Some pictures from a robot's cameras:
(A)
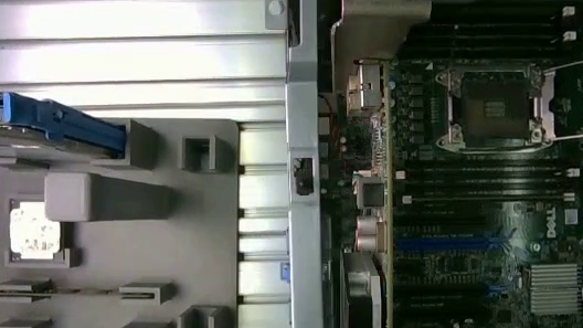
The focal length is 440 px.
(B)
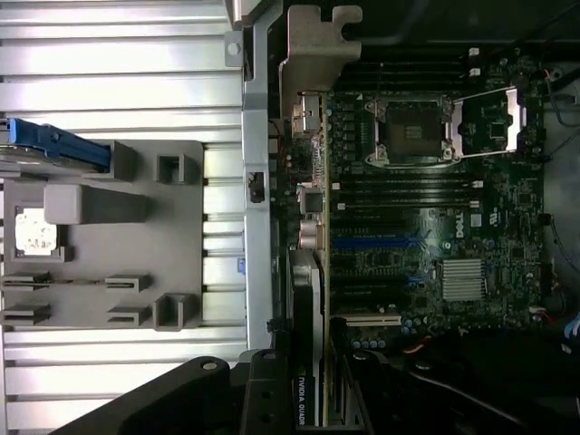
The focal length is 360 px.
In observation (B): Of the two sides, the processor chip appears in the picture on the right.
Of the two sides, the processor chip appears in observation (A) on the right.
